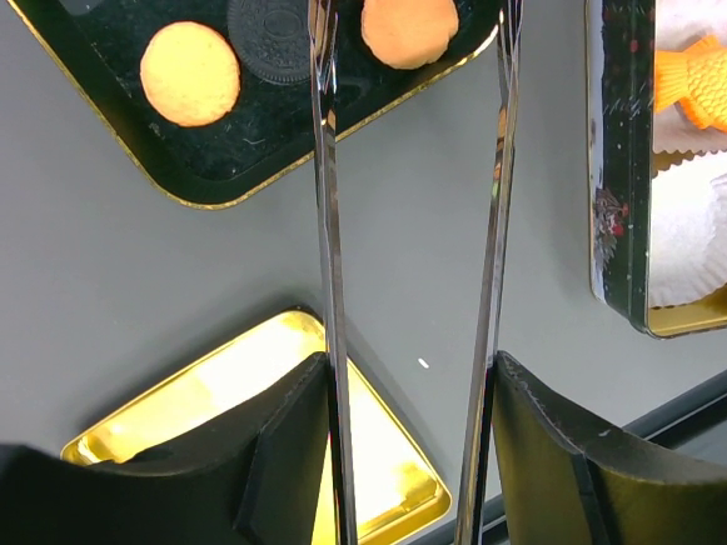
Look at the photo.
left/right distance from the fingertips to the orange cookie @ [188, 68]
I need it in millimeters. Roughly is fine. Just the number. Use signs: + is left. 98
left or right of the jaws: the tray @ [207, 168] left
How far away from the fingertips is the white paper cup @ [713, 199] in millimeters? Roughly is fine. Just the number. 209
Ignoring left-right and up-down, how far ahead of the fingers along the gripper's axis is the orange cookie @ [188, 68] in millimeters? Roughly is fine. Just the number. 133
Still short of the tray @ [207, 168] after the jaws advance 210 mm straight ahead? No.
